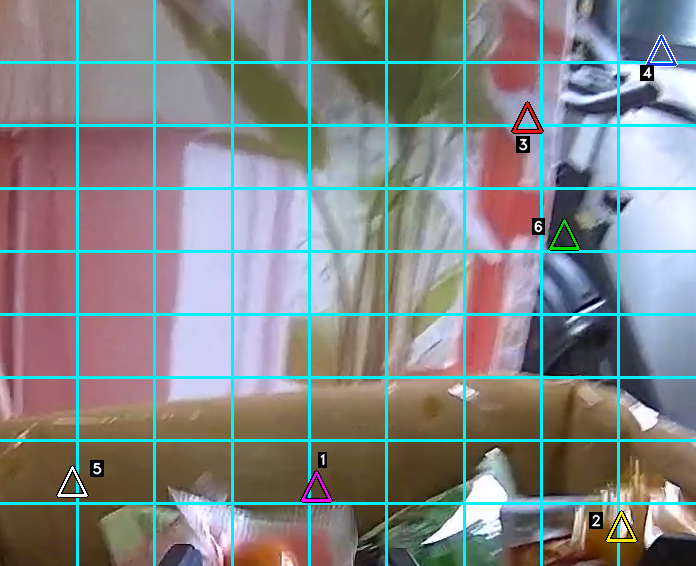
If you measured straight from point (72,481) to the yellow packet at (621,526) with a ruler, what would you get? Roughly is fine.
Straight line: 20 cm.

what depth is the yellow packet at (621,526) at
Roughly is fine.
Its depth is about 23 cm.

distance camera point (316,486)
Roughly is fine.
It's 30 cm away.

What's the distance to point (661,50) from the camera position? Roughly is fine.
Its depth is about 156 cm.

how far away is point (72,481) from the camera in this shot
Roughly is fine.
26 cm.

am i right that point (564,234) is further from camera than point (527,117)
yes

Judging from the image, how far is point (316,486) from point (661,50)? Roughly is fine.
Estimated: 159 cm.

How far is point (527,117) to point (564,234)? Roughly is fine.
About 75 cm apart.

